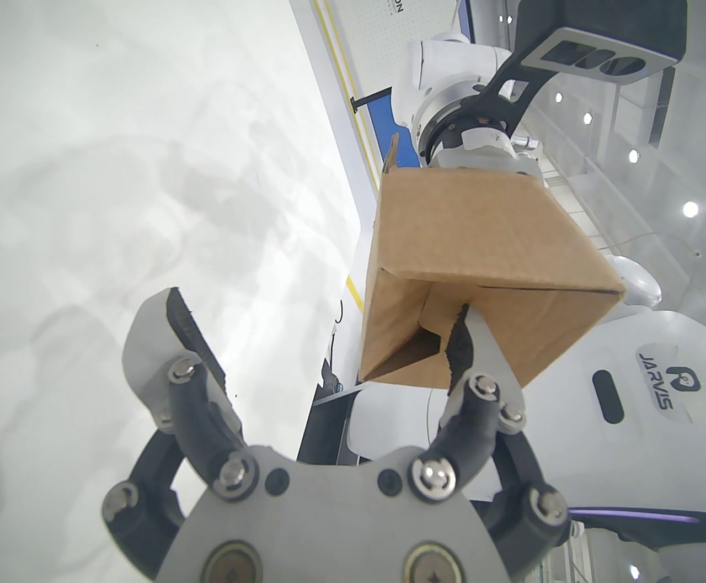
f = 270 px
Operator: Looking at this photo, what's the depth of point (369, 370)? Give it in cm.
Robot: 13.9 centimetres
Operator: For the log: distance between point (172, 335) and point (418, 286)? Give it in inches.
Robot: 3.3 inches
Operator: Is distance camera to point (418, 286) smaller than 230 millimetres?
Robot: Yes
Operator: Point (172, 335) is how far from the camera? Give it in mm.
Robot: 83 millimetres
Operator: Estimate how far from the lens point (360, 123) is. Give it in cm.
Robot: 278.3 centimetres
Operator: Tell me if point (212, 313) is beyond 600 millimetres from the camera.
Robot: No
